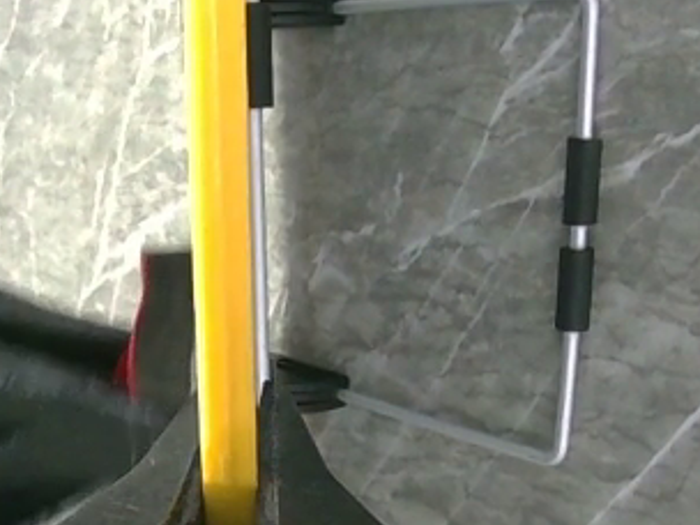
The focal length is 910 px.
Looking at this photo, is the spot at (x=569, y=56) farther from the camera than the spot at (x=125, y=65)?
No
For this image, determine the depth of the spot at (x=431, y=24). Round it.
I'd say 0.32m.
What's the camera depth reading for the spot at (x=109, y=206)? Round it.
I'd say 0.47m.
How much is the distance from the spot at (x=125, y=65) to the spot at (x=431, y=24)? Round it.
Looks like 0.19m.
is the spot at (x=374, y=199) closer than 0.8m to the camera
Yes
Find which of the spot at (x=625, y=512) and the spot at (x=279, y=447) lies farther from the camera.
The spot at (x=625, y=512) is more distant.
